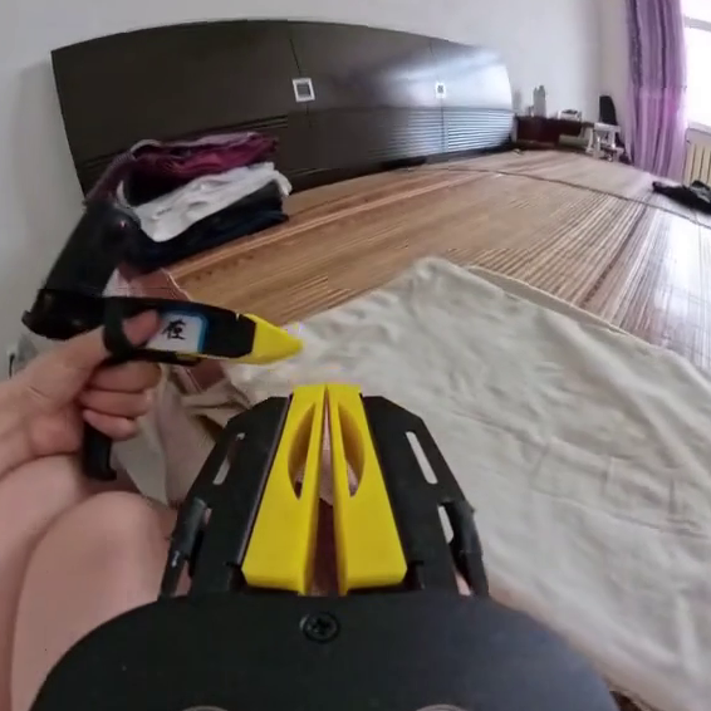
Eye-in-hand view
Find the real distance, not the image one, between pixel column 145, row 246 and pixel column 516, row 195.
=> approx. 99.2 centimetres
Can you tell how far pixel column 619, row 241 is from the camera?
=> approx. 63.7 centimetres
how far between pixel column 249, row 53 and pixel column 619, row 241
=> approx. 134.5 centimetres
the depth at pixel column 145, row 246?
=> approx. 67.6 centimetres
Estimate, in the real 3D scene, the distance from pixel column 349, row 246 to pixel column 611, row 493.
=> approx. 59.3 centimetres
